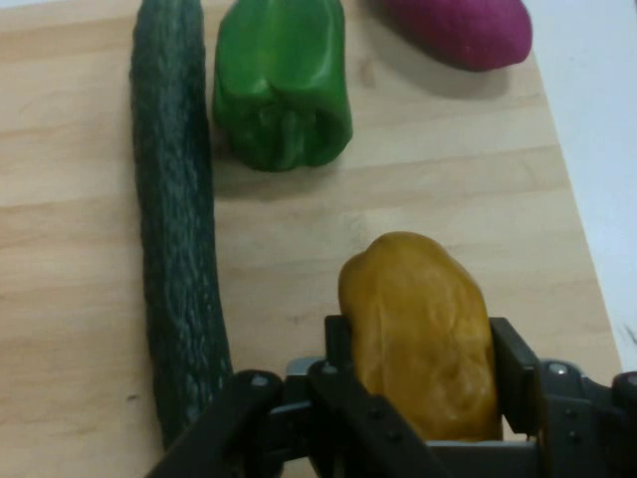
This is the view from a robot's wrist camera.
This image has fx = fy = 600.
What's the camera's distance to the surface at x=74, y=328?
0.297 m
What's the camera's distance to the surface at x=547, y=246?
0.297 m
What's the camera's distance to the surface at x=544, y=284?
0.290 m
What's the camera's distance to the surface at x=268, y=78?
0.275 m
